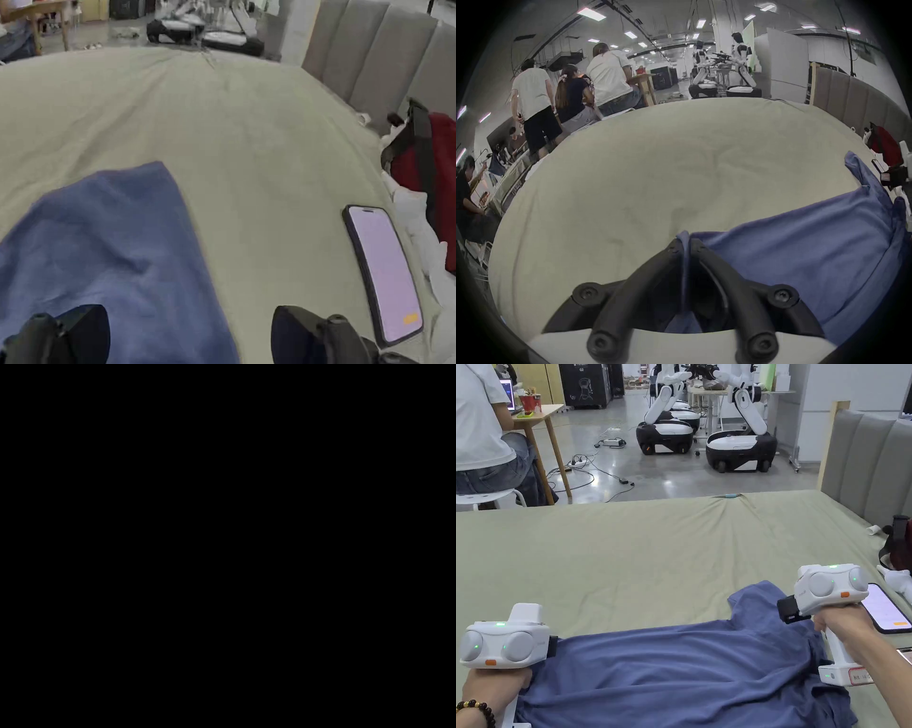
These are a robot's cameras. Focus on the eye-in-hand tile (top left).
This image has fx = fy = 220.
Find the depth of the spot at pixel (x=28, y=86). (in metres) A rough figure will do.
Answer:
0.34 m or so.
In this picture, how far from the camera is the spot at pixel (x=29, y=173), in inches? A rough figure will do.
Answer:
7 in or so.
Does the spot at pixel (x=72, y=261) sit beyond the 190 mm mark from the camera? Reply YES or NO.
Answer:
NO
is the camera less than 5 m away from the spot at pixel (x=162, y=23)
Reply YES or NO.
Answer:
YES
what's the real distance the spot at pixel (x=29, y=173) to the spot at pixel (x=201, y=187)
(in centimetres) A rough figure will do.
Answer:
Roughly 19 cm in a straight line.
